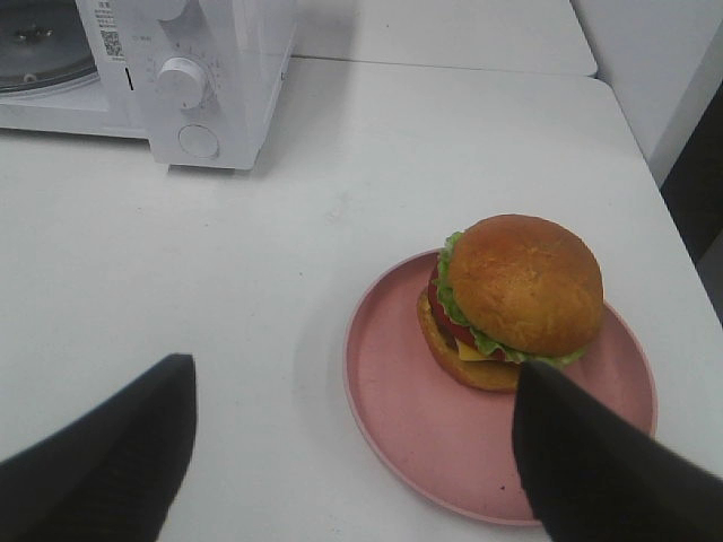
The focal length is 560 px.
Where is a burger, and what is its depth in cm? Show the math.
Pixel: (514, 296)
Opposite edges: (426, 341), (593, 257)
Apparent size = sqrt((593 - 426)^2 + (341 - 257)^2) = 187 px
Physical size ≈ 12.2 cm
Depth = focal length * physical size / apparent size = 560 * 12.2 / 187 = 36.5 cm
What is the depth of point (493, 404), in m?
0.38
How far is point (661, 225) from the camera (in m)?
0.51
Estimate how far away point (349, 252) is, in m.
0.47
